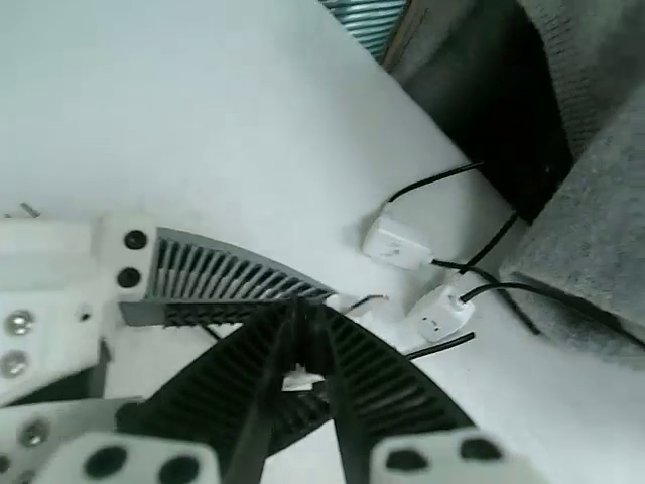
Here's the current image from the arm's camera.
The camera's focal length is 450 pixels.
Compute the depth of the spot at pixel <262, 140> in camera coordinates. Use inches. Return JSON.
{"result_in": 16.1}
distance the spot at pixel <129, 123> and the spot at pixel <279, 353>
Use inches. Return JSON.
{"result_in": 12.9}
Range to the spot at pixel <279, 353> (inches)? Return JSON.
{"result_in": 4.2}
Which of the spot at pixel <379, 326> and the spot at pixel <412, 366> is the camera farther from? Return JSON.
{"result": "spot at pixel <379, 326>"}
